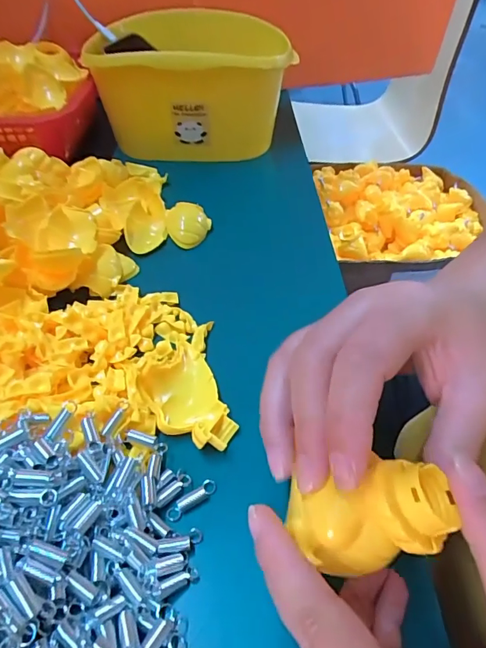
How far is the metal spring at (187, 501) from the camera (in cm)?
22.6
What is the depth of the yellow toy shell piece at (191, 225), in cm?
38.1
